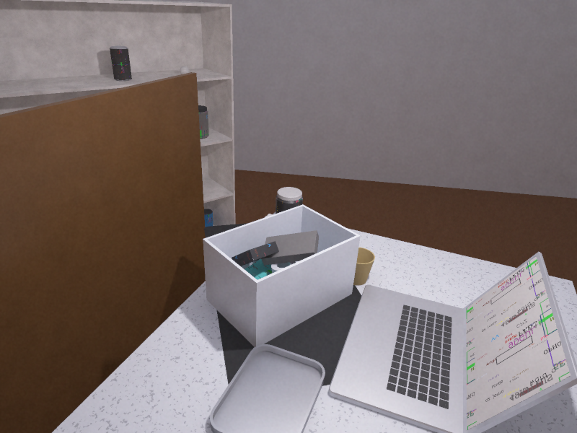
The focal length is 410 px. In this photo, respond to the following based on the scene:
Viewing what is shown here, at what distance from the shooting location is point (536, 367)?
65.4 cm

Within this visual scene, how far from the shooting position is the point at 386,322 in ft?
3.077

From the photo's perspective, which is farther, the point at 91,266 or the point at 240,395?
the point at 91,266

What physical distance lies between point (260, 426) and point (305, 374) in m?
0.139

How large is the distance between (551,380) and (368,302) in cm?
43.5

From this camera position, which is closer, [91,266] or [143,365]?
[143,365]

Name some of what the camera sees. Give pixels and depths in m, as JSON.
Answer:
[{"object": "laptop", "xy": [458, 354], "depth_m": 0.860}, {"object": "box", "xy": [293, 247], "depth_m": 0.953}, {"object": "tray", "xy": [269, 393], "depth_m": 0.765}]

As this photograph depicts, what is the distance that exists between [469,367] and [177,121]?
1.040 meters

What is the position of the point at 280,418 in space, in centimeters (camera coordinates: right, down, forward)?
(-1.3, 35.3, 72.0)

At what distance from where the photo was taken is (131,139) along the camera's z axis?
112.6 centimetres

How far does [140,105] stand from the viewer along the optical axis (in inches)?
44.42

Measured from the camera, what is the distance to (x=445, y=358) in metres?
0.849

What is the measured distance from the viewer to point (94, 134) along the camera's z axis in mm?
1006

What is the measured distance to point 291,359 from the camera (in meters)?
0.839

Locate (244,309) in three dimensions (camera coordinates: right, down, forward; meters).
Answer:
(-0.090, 0.192, 0.854)

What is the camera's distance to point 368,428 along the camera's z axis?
71.5 cm

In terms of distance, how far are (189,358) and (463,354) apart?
1.854 ft

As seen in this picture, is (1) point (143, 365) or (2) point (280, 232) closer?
(1) point (143, 365)
